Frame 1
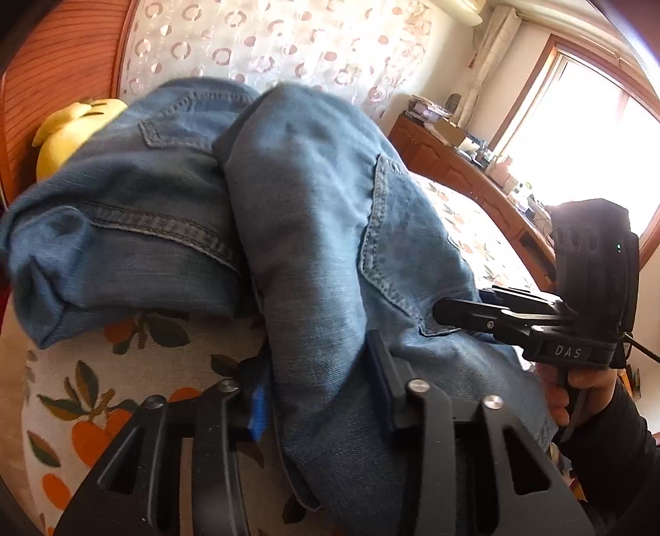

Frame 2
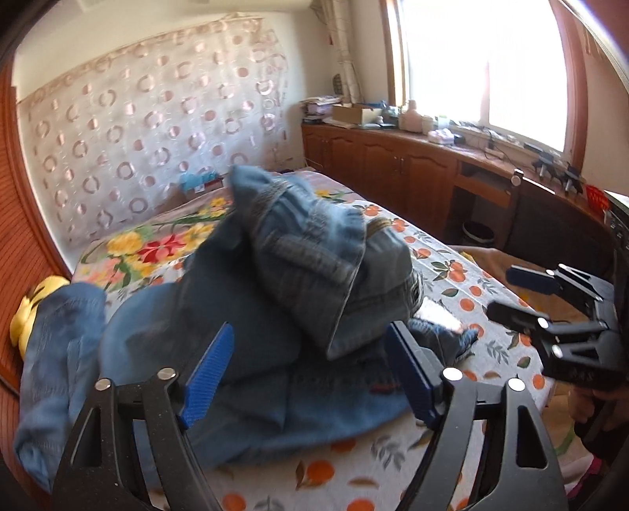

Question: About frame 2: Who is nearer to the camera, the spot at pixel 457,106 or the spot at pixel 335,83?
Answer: It's the spot at pixel 457,106.

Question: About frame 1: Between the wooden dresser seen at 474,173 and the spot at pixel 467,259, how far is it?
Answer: ~139.9 cm

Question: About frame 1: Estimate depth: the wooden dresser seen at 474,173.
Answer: Depth: 128.3 cm.

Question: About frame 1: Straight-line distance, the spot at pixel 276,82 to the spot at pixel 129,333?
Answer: Just about 194.3 cm.

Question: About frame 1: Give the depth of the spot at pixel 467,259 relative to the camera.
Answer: Close to 28.3 cm.

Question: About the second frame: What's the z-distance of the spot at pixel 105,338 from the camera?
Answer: About 13.6 cm.

